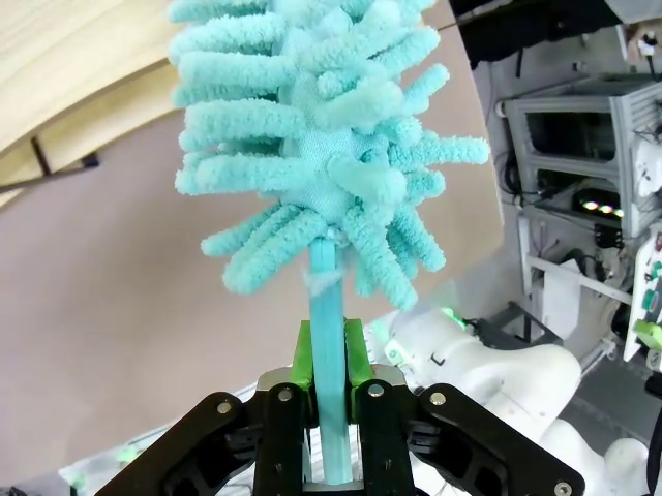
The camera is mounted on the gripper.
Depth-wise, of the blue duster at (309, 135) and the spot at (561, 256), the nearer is the blue duster at (309, 135).
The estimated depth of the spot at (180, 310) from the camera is 501 mm.
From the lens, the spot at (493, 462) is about 80 mm away.
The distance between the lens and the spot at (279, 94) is 97 mm.
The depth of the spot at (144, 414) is 517 mm.
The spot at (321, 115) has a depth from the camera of 94 mm.
